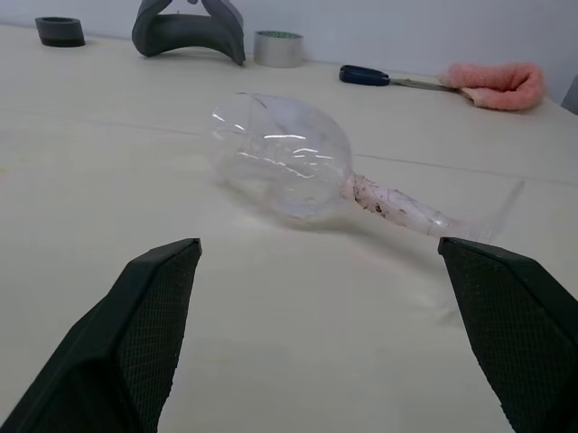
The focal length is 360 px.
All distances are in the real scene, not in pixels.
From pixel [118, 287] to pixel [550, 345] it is 79 mm.
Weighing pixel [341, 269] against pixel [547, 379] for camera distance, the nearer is pixel [547, 379].
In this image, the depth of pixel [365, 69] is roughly 584 mm.
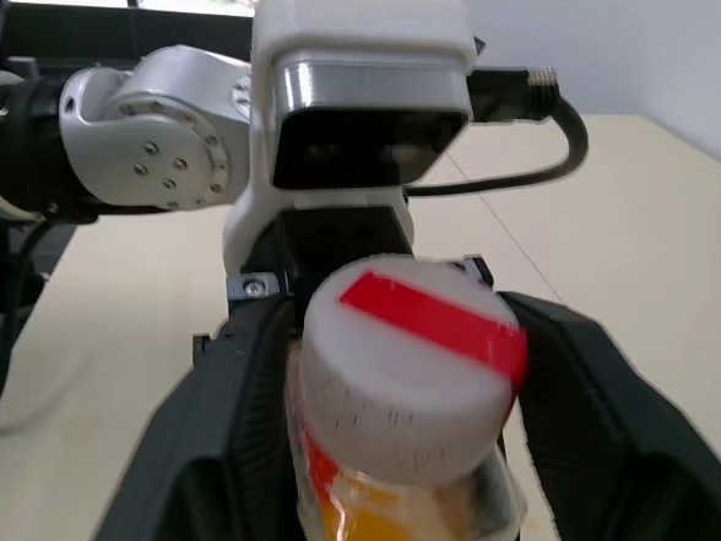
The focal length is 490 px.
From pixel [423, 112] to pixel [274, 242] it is 57 mm.
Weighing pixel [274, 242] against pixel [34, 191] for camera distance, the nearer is pixel [274, 242].
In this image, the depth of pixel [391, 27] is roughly 93 mm.
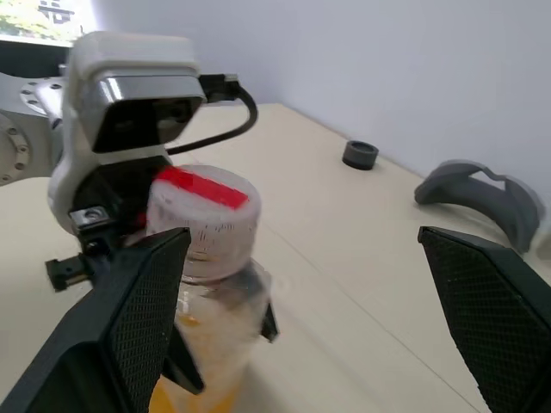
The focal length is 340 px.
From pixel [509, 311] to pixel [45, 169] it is 247 mm.
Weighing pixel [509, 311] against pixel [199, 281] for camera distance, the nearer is pixel [509, 311].
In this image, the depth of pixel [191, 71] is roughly 136 mm.
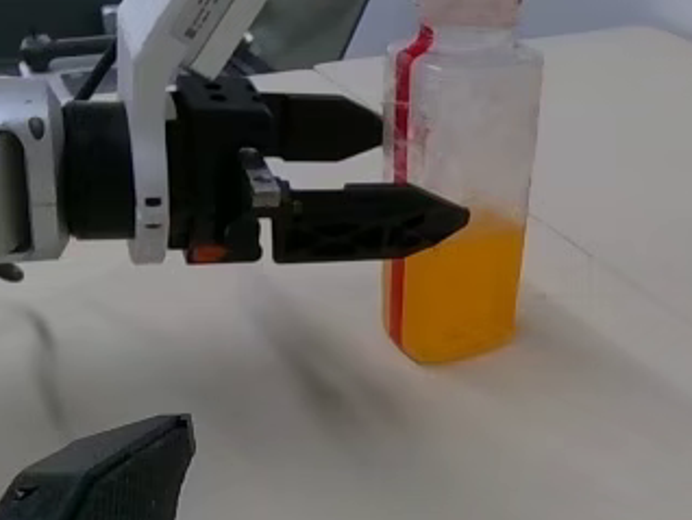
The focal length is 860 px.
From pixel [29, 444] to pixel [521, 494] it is 186 mm.
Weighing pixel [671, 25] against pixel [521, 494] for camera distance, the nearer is pixel [521, 494].
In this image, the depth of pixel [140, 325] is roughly 403 mm.
